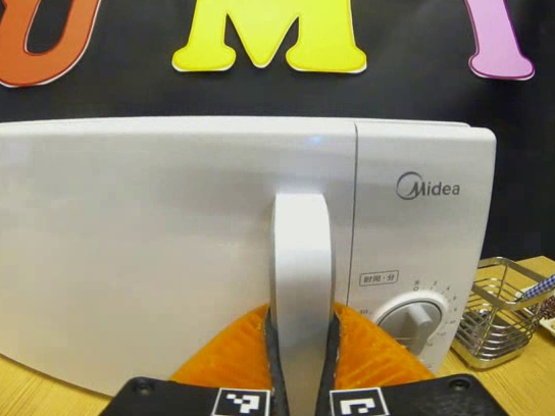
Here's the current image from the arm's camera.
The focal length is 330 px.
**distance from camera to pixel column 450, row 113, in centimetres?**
48.3 centimetres

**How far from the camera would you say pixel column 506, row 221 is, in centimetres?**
53.0 centimetres

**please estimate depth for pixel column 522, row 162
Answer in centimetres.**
49.9 centimetres

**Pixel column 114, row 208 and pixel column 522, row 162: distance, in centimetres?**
66.5 centimetres

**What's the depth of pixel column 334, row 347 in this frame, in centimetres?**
10.3 centimetres

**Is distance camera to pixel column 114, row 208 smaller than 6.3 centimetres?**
No

